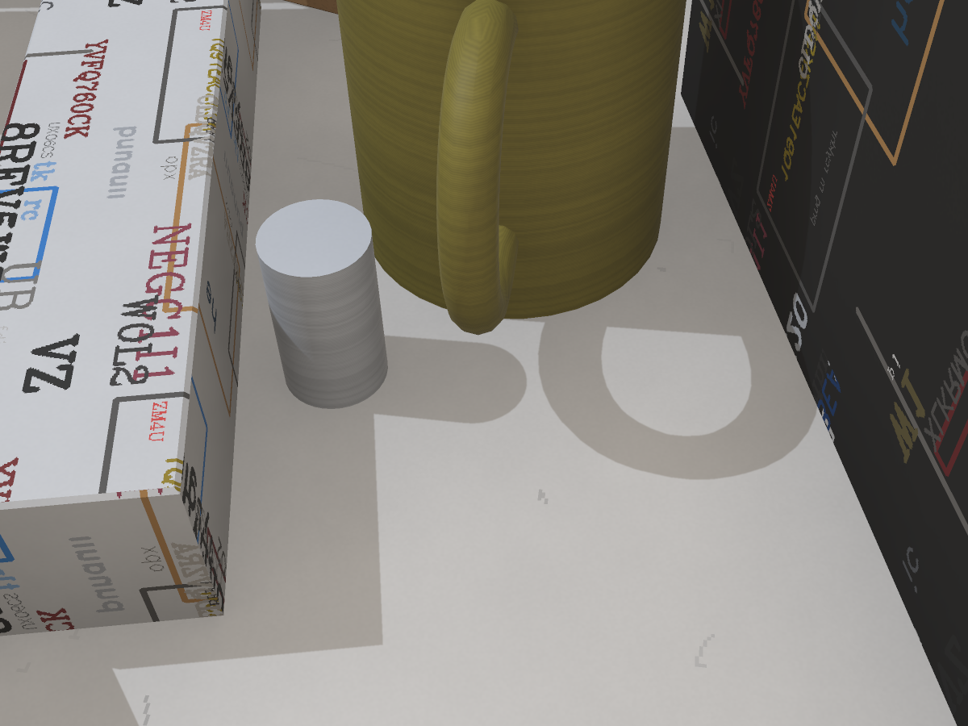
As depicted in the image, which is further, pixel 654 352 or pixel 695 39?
pixel 695 39

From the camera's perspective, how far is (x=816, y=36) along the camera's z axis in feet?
0.690

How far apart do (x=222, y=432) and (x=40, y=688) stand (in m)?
0.053

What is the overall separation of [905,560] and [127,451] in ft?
0.421

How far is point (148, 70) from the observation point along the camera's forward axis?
9.90 inches

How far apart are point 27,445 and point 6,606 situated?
31 millimetres

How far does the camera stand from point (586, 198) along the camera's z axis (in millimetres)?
231

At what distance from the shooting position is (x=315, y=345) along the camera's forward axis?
8.76 inches

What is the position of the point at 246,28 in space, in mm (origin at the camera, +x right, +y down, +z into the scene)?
(-60, -84, 299)

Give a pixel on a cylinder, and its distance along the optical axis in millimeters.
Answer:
(324, 302), 214 millimeters

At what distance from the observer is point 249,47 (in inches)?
11.89

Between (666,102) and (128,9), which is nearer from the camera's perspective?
(666,102)

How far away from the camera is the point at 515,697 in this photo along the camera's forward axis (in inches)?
7.64

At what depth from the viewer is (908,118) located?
0.179 m

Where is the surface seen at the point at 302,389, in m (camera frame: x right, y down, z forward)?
(-0.036, 0.005, 0.234)

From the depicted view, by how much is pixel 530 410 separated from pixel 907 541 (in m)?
0.074

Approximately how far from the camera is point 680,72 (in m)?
0.311

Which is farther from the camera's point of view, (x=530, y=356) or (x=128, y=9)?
(x=128, y=9)
